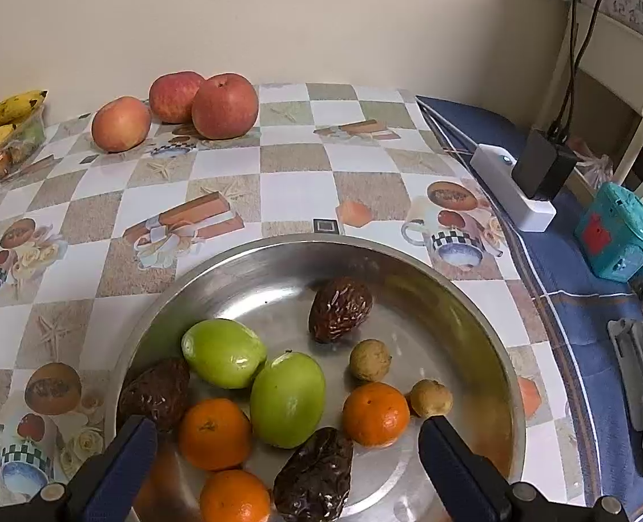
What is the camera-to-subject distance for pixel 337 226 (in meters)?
0.288

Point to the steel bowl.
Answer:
(487, 331)

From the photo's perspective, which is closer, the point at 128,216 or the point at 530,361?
the point at 530,361

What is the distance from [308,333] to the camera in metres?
0.224

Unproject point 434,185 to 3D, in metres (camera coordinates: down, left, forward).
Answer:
(-0.076, -0.110, 0.326)

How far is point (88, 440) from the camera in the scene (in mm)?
160

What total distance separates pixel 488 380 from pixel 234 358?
15.2 centimetres

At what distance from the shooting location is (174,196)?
0.968ft

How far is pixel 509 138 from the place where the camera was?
1.559 feet

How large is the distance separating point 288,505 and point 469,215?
11.02 inches

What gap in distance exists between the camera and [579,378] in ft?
0.693

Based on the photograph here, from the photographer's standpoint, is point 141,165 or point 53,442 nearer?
point 53,442

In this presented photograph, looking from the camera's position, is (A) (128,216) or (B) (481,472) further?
(A) (128,216)

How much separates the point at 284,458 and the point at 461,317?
0.458 feet

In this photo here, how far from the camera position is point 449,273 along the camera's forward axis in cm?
27.0

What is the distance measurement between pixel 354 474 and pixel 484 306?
0.525ft

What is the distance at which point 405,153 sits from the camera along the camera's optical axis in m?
0.367

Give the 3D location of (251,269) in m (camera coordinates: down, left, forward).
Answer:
(0.005, 0.046, 0.228)
